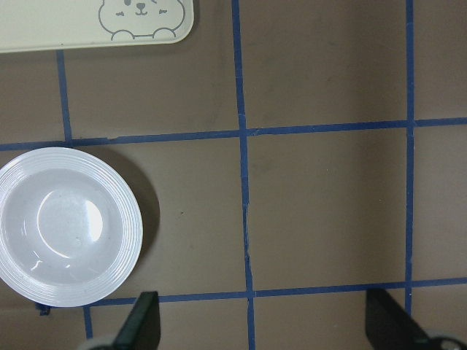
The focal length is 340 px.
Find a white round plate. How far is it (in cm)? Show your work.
Position in the image: (71, 225)
Edge pixels: (71, 149), (71, 306)
Span in the image = 306 - 149 = 157 px
Real span: about 22.2 cm
Depth = focal length * real span / span in the image = 340 * 22.2 / 157 = 48.1 cm
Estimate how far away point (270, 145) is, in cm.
48.6
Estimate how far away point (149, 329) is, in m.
0.131
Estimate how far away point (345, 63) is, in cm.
47.4
